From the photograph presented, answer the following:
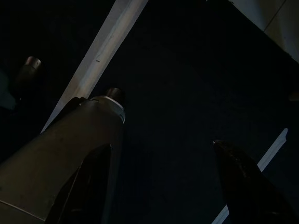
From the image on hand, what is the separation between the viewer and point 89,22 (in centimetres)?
57.1

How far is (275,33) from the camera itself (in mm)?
664

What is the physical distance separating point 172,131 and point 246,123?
0.255 metres

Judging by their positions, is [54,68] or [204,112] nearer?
[54,68]

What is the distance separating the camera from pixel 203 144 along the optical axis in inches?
27.97

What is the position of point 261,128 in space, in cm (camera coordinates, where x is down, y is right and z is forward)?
(5.7, 38.3, 72.4)

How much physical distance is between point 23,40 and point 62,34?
0.101 m

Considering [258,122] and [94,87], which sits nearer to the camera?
[94,87]

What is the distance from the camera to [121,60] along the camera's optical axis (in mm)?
610

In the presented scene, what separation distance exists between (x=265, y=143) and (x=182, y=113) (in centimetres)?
32.1

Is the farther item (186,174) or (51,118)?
(186,174)

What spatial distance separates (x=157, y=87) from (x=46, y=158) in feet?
1.787

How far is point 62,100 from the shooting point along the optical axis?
1.999 ft

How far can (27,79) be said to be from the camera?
561 millimetres

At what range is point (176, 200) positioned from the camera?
743mm

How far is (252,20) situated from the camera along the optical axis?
2.111ft

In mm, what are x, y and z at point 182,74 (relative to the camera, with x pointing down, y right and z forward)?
(-113, 100, 646)
